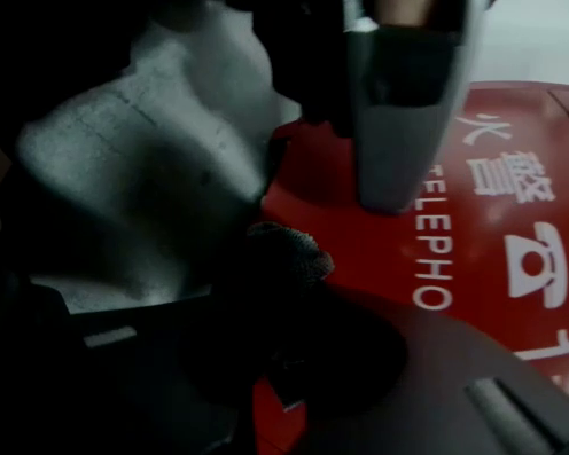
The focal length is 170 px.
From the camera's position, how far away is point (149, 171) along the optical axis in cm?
13.0

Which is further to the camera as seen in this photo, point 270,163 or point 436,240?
point 270,163

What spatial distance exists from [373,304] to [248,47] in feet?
1.10

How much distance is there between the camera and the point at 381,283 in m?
0.09

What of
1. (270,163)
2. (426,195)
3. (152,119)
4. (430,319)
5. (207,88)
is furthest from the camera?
(270,163)

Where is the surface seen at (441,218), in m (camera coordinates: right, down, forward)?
(0.090, -0.002, 0.079)

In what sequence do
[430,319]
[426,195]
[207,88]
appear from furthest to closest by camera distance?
[207,88]
[426,195]
[430,319]

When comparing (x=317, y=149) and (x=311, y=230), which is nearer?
(x=311, y=230)

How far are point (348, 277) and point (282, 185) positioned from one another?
0.360 feet

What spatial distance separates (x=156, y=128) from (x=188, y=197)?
7.3 centimetres

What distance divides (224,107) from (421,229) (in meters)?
0.23

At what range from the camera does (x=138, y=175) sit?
0.12 m

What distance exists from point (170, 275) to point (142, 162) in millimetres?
107

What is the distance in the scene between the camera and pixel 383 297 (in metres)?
0.09

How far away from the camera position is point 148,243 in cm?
13.8

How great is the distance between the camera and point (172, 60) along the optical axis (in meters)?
0.11

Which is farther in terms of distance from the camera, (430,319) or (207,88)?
(207,88)

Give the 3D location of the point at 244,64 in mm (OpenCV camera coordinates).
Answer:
(-61, -224, 177)

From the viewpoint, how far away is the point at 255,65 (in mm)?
189

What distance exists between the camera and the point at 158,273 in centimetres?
14.6

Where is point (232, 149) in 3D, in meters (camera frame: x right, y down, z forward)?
(-0.064, -0.091, 0.190)

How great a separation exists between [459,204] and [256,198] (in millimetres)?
209

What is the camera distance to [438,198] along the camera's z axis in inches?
3.24
